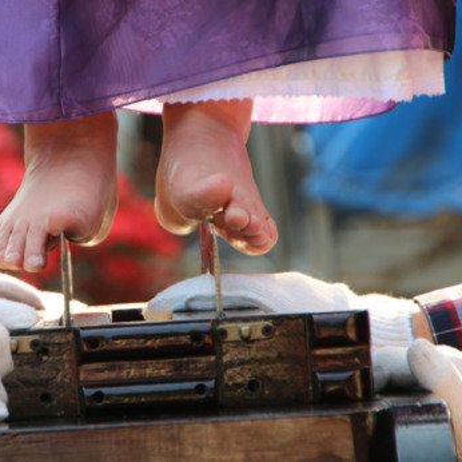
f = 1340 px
Q1. The white glove near (289, 302) is how far from the camera? In cm, please. Roughly is fine. Digits only.
A1. 112

